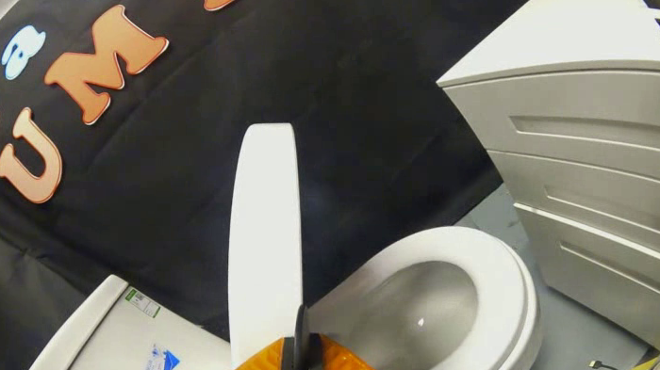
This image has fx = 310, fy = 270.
| depth reading for the tank | 30 cm |
| farther item, the surface at [342, 237] vs the surface at [131, 74] | the surface at [342, 237] |
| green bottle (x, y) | no green bottle in view |
